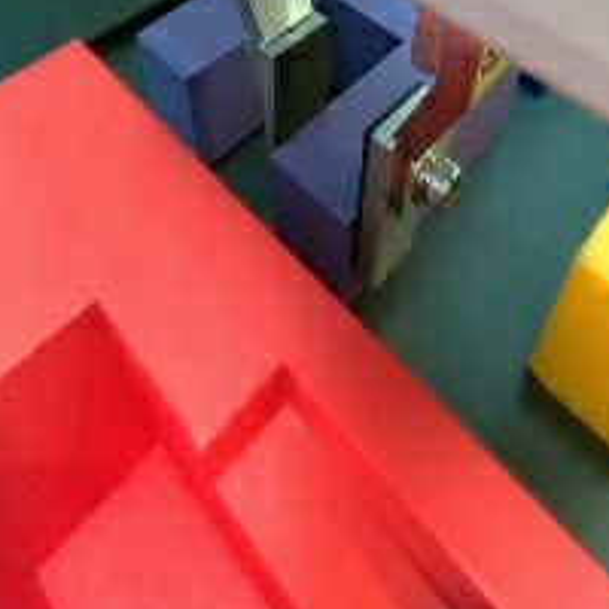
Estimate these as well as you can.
Pick the farther one: the spot at 1,525 or the spot at 138,19. Answer: the spot at 138,19
At what distance from the camera does the spot at 482,330 appear? Answer: 14.6 cm
Please tell me the depth of the spot at 38,369 as seen from the camera. Answer: 8.3 cm
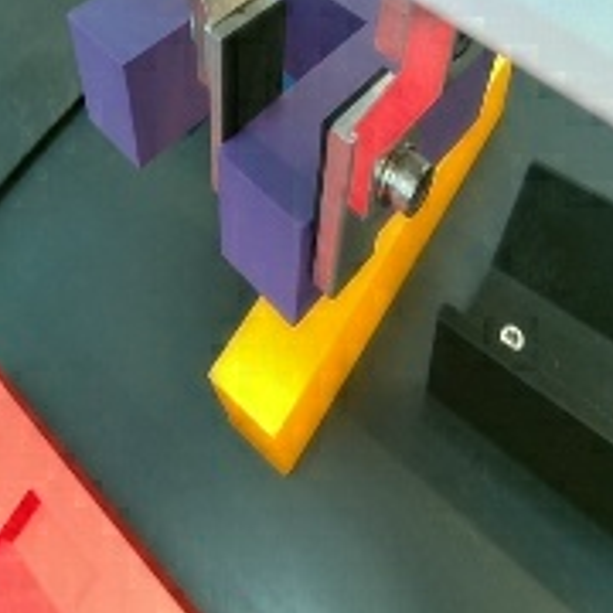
Pick the farther one: the spot at 410,192 or the spot at 447,522. Answer: the spot at 447,522
At what distance from the camera does the spot at 209,447 appear? Answer: 24.9 cm
Please tell me the depth of the spot at 498,546 as seen from the camera. Answer: 22.1 cm
